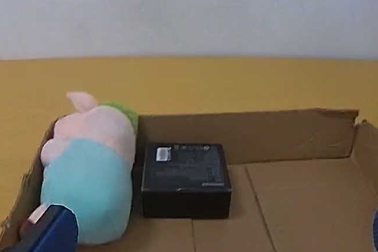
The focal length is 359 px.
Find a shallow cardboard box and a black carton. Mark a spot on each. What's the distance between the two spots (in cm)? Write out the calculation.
Shallow cardboard box: pixel (252, 119), depth ≈ 51.2 cm
Black carton: pixel (185, 181), depth ≈ 40.8 cm
Gap in the image plane ≈ 10.8 cm
Depth gap = 51.2 - 40.8 = 10.4 cm
Total distance = √(gap in the image plane² + depth gap²) = √(10.8² + 10.4²) = 15.0 cm
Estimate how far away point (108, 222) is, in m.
0.326
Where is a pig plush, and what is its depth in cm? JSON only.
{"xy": [89, 161], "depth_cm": 34.4}
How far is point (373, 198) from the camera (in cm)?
46.3
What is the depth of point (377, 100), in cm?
78.8
